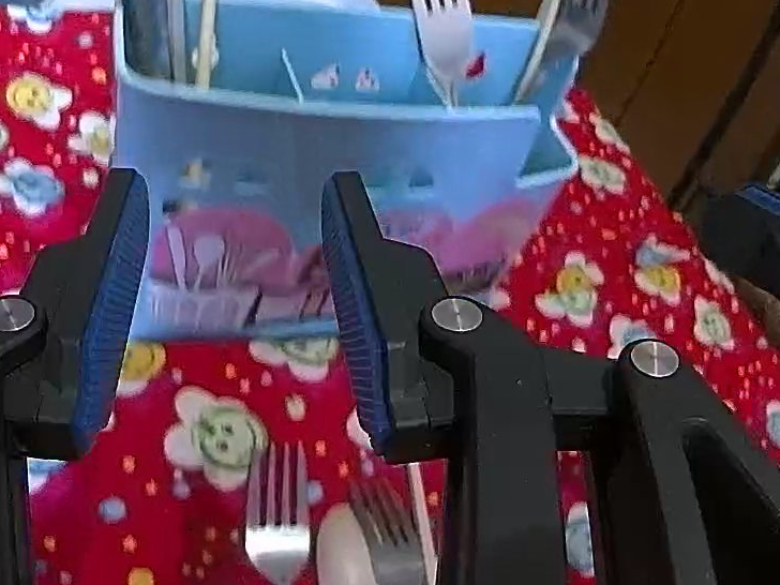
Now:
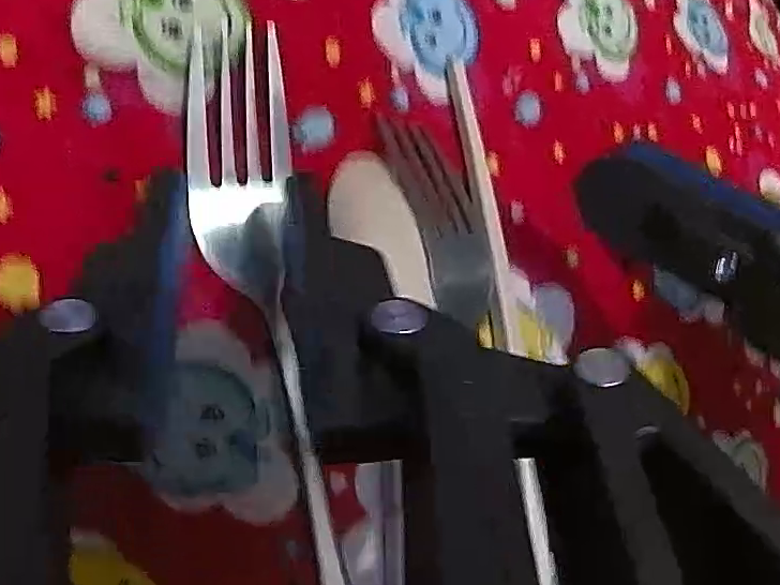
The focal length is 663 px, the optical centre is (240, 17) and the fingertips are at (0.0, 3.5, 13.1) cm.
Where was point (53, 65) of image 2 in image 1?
[155, 468]
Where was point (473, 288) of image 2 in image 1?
[409, 573]
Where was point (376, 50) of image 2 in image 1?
[349, 442]
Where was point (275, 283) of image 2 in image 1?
[283, 577]
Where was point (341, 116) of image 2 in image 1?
[327, 484]
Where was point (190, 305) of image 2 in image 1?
out of view
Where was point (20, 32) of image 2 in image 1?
[135, 453]
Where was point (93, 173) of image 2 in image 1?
[181, 525]
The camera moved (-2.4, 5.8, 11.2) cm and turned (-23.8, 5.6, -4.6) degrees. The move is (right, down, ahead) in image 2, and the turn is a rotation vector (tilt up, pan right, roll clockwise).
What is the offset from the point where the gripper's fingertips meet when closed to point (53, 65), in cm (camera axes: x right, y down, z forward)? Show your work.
Match in image 1: (155, 468)
Lens distortion: too large to triangulate
Depth: about 13.2 cm
Right of the camera = (x - centre x) * depth / focal length = (53 - 240) * 13.2 / 663 = -3.7 cm
Down from the camera = (y - centre y) * depth / focal length = (65 - 17) * 13.2 / 663 = 1.0 cm
Offset = (right, down, depth) - fingertips = (-3.7, 1.0, 13.2) - (0.0, 3.5, 13.1) = (-3.7, -2.5, 0.1) cm
Between the fingers? no
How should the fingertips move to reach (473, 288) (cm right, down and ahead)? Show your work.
Match in image 1: (409, 573)
Lens distortion: too large to triangulate
Depth: about 13.1 cm
Right of the camera: about 5.1 cm
Down from the camera: about 6.0 cm
Offset = (right, down, depth) - fingertips = (5.1, 6.0, 13.1) - (0.0, 3.5, 13.1) = (5.1, 2.5, 0.0) cm
Between the fingers? no
